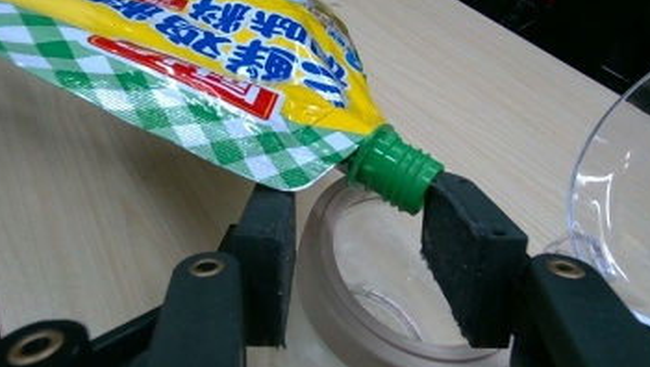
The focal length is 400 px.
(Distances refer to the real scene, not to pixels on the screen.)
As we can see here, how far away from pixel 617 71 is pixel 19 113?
6.469 feet

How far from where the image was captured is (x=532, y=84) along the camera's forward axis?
0.45 m

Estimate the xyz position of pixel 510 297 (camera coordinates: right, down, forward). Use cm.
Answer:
(3.5, 2.1, 7.5)

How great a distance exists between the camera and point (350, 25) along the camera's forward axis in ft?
1.50

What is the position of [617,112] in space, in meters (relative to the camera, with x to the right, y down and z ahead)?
(0.095, -0.023, 0.129)

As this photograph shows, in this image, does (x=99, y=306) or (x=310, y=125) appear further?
(x=99, y=306)

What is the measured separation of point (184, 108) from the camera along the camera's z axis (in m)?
0.11

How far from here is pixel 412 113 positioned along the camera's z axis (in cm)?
35.7

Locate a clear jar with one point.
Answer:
(369, 325)

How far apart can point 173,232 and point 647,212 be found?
214mm

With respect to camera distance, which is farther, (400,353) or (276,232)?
(400,353)

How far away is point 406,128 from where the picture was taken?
34.1 centimetres

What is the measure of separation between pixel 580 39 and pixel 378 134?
75.21 inches

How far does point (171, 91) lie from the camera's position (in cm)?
10.9

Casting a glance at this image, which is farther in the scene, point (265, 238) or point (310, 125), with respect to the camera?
point (310, 125)

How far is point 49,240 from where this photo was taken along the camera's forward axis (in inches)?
8.31

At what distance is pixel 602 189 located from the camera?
5.21 inches

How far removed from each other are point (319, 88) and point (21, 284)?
0.18m
